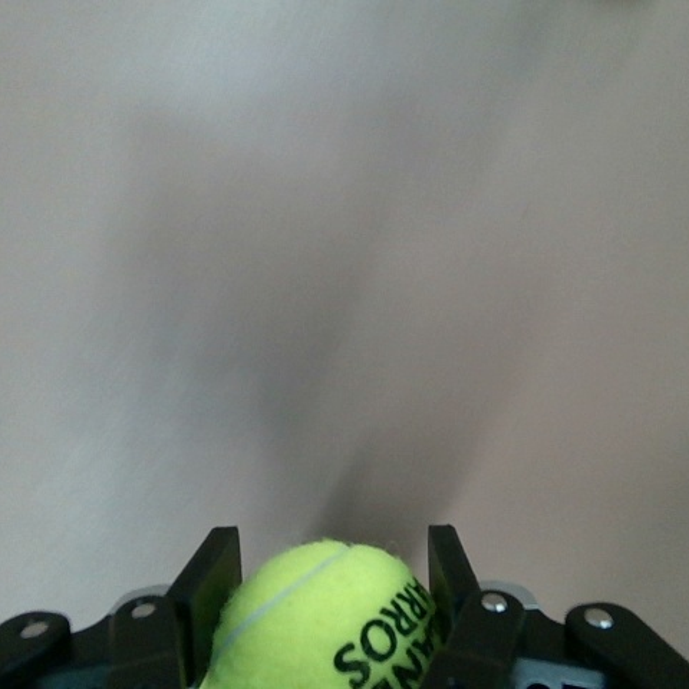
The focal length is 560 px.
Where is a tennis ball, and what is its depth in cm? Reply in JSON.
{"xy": [332, 616], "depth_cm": 11.3}
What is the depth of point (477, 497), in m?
0.382
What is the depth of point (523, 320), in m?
0.330
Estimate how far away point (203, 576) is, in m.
0.129
